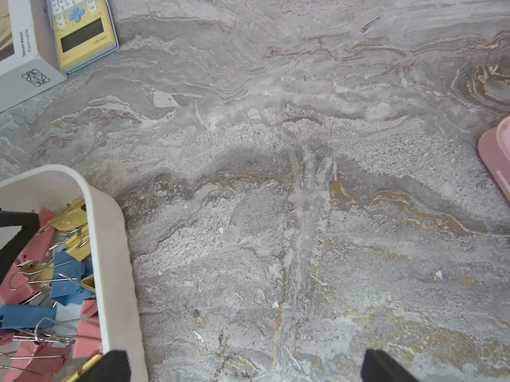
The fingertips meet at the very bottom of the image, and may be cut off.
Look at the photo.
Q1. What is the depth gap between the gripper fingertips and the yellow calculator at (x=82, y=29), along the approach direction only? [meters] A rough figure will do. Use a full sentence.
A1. Ignoring sideways offset, the yellow calculator at (x=82, y=29) is ahead of the fingertips along the gripper's axis by 0.33 meters.

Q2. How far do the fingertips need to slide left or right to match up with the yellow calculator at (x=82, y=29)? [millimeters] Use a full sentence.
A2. The lateral move that lines the hand up with the yellow calculator at (x=82, y=29) is 214 millimeters left.

